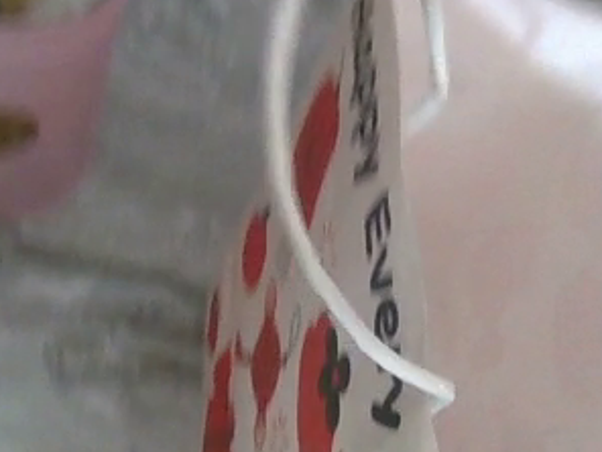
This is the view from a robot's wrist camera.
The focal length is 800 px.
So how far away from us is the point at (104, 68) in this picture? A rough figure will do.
Roughly 39 centimetres.
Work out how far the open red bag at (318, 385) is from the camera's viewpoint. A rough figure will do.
The camera is 25 centimetres from the open red bag at (318, 385).
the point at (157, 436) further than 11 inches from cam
yes
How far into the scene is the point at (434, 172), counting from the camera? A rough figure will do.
The depth is 32 centimetres.
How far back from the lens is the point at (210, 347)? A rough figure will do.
43 centimetres from the camera.
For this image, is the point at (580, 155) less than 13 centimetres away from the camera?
no
